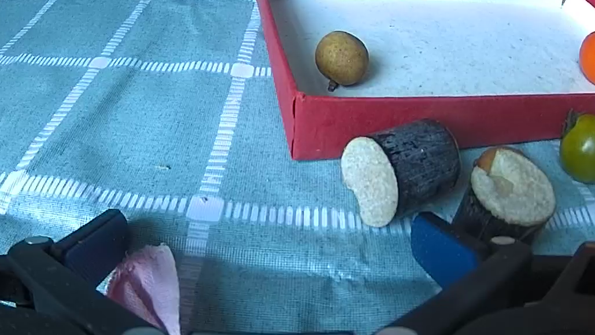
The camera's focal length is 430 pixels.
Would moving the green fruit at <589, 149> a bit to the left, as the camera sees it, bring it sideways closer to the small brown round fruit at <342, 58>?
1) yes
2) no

1

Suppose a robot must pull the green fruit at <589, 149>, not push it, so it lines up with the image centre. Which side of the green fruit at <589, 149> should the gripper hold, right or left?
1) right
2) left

2

